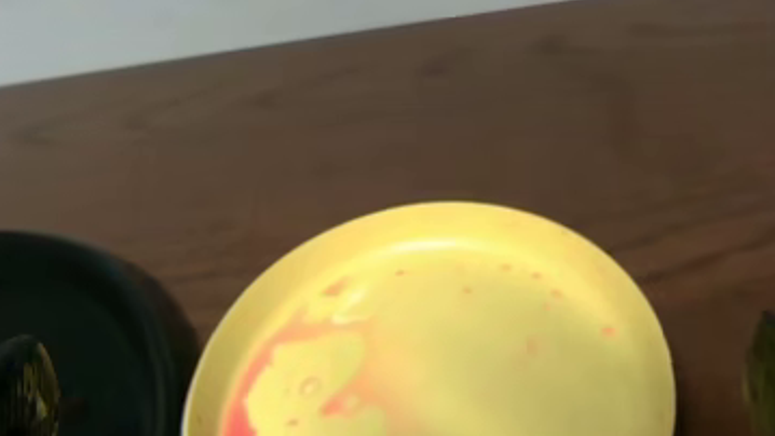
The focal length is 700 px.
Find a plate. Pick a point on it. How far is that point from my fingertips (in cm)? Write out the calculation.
Where the fingertips would meet: pixel (378, 383), depth ~ 9.5 cm
Plate: pixel (437, 376), depth ~ 28.8 cm
Forward = object depth - fingertip depth = 28.8 - 9.5 = 19.3 cm
Right of the fingertips ~ 2.4 cm
Down from the fingertips ~ 6.8 cm
Straight-line distance = sqrt(forward**2 + right**2 + down**2) = sqrt(19.3**2 + 2.4**2 + 6.8**2) = 20.6 cm
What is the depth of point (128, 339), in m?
0.338
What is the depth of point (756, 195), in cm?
36.3
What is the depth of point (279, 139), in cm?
48.9
